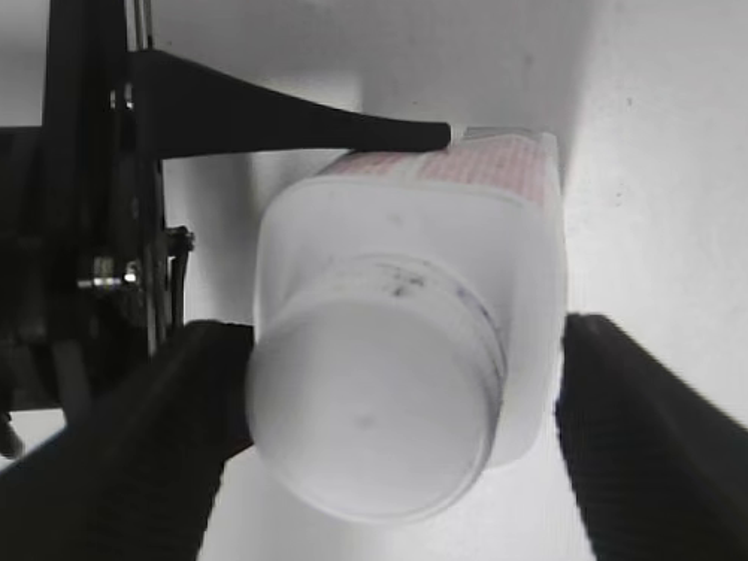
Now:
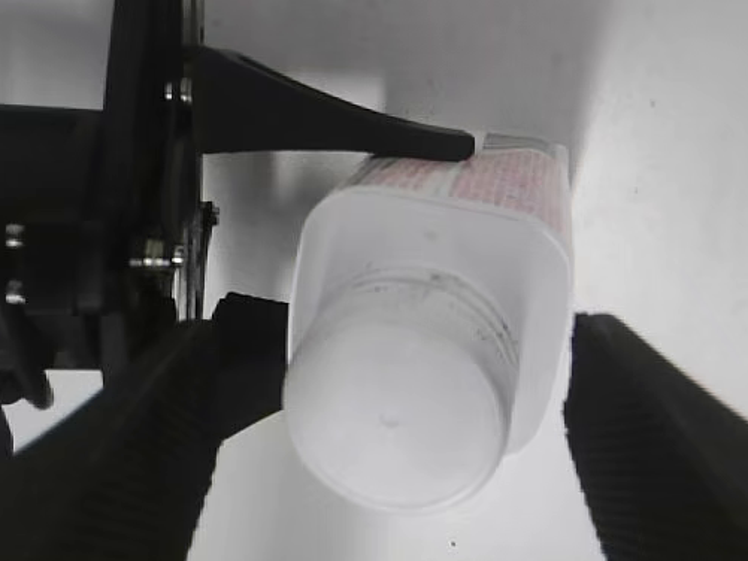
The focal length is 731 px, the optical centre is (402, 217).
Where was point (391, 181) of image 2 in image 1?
[354, 169]
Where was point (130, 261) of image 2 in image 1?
[78, 282]
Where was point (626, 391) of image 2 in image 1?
on the gripper
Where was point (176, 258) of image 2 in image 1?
[129, 276]
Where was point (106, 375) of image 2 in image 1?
[69, 411]
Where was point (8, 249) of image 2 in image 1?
out of view
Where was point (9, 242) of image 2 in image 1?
out of view
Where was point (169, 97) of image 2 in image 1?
[113, 106]
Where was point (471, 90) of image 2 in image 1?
[445, 83]
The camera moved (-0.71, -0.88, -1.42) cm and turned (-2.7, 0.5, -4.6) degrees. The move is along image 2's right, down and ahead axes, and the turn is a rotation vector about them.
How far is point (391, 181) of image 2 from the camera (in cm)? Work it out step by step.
Match in image 1: (354, 169)
Lens distortion: small
With the camera's turn undone = (354, 169) rotated by (2.7, -0.5, 4.6) degrees = (353, 130)
Parallax in y = 130 - 181 = -51 px
Pixels from centre = 130 - 217 = -87 px
Depth = (focal length * move down - pixels from centre * move ahead) / parallax = (731 * (-0.88) - (-87) * (-1.42)) / (-51) = (-643.28 - 123.54) / (-51) = -766.82 / (-51) = 15.0 cm
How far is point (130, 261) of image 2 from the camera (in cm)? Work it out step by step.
Match in image 1: (78, 282)
Lens distortion: small
With the camera's turn undone = (78, 282) rotated by (2.7, -0.5, 4.6) degrees = (68, 221)
Parallax in x = 68 - 130 = -62 px
Pixels from centre = 68 - 402 = -334 px
Depth = (focal length * move right - pixels from centre * move ahead) / parallax = (731 * (-0.71) - (-334) * (-1.42)) / (-62) = (-519.01 - 474.28) / (-62) = -993.29 / (-62) = 16.0 cm
